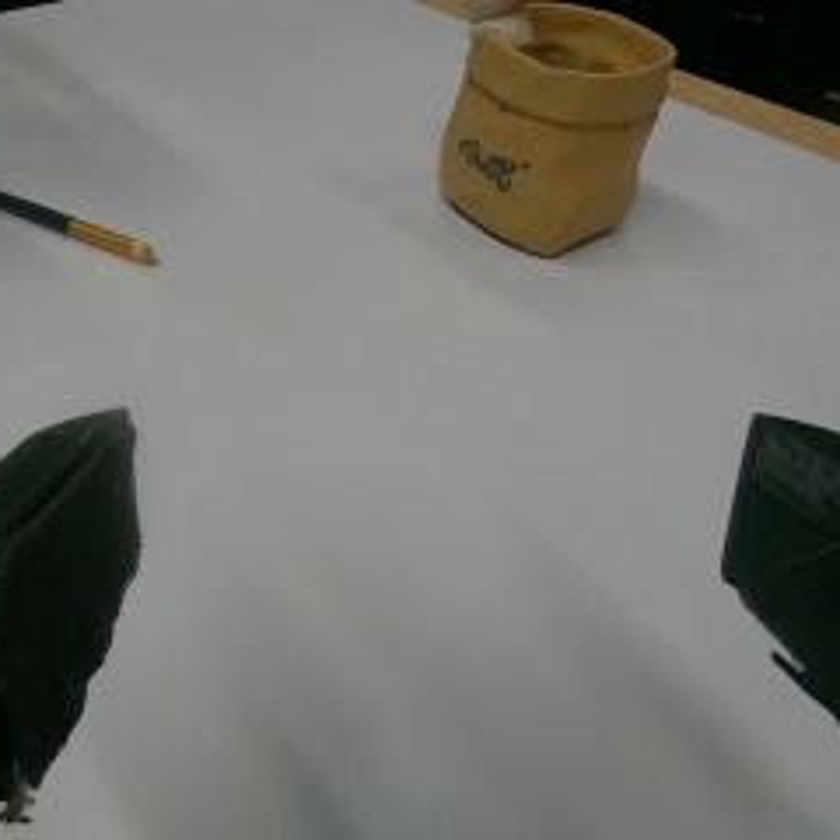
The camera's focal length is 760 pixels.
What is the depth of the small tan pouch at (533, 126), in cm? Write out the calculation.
Physical size ≈ 7.9 cm
Edges: (451, 113), (644, 145)
Apparent size = √((644 - 451)² + (145 - 113)²) = 196 px
Depth = focal length × physical size / apparent size = 760 × 7.9 / 196 = 30.6 cm
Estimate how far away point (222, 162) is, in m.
0.375
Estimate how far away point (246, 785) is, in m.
0.171
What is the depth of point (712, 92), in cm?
49.6
